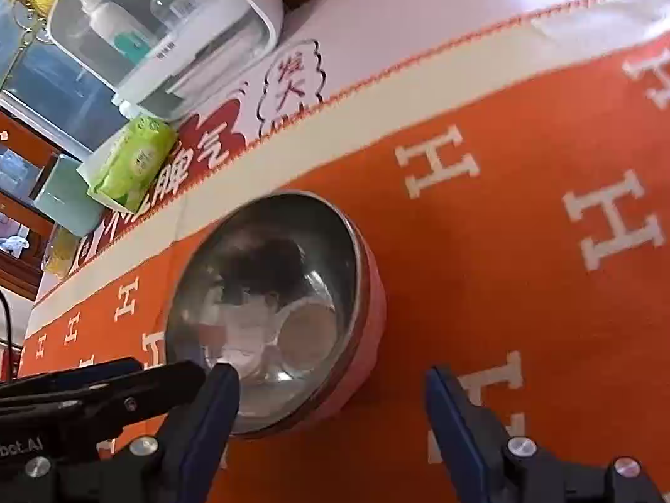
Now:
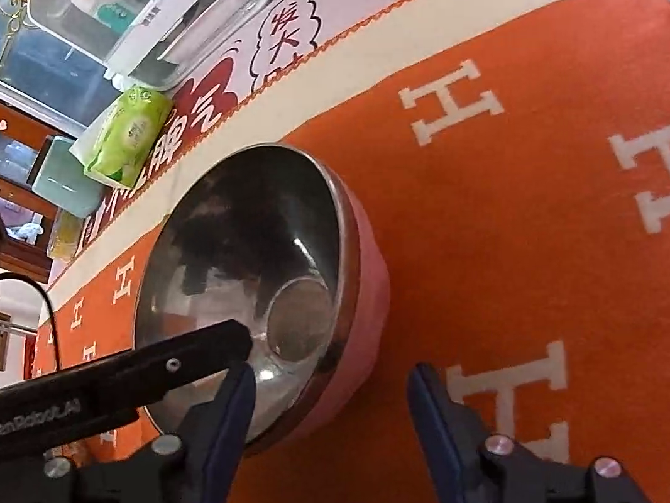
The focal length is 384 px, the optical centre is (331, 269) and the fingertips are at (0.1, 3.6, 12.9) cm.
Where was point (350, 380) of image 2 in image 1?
[352, 382]
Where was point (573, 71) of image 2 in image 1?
[540, 139]
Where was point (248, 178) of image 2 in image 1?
[276, 219]
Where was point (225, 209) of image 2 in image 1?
[254, 242]
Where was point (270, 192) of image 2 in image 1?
[294, 231]
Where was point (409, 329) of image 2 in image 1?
[401, 342]
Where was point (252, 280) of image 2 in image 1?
[272, 299]
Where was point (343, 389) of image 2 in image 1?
[346, 390]
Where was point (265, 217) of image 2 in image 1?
[286, 251]
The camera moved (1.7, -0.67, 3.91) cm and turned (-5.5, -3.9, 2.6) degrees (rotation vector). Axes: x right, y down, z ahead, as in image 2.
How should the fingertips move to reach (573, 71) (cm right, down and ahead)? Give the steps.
Same point in image 1: (540, 139)
Lens distortion: too large to triangulate
Estimated depth ≈ 13.4 cm
Right of the camera ≈ 11.2 cm
Down from the camera ≈ -9.1 cm
Offset = (right, down, depth) - fingertips = (11.2, -9.1, 13.4) - (0.1, 3.6, 12.9) = (11.1, -12.7, 0.5) cm
Would the fingertips close on that exact spot? no
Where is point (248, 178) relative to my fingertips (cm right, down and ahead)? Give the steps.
Same point in image 1: (276, 219)
Lens distortion: small
Without the rotation = (276, 219) rotated by (5.5, 3.9, -2.6) degrees = (299, 183)
Shift in x = 299 - 248 = 51 px
Pixels from centre = 299 - 331 = -32 px
Depth = (focal length × move right - pixels from centre × move ahead) / shift = (384 × 1.7 - (-32) × 3.91) / 51 = (652.8 - (-125.12)) / 51 = 777.92 / 51 = 15.3 cm
Right of the camera ≈ -3.4 cm
Down from the camera ≈ -3.8 cm
Offset = (right, down, depth) - fingertips = (-3.4, -3.8, 15.3) - (0.1, 3.6, 12.9) = (-3.5, -7.4, 2.4) cm
Would the fingertips close on that exact spot? no
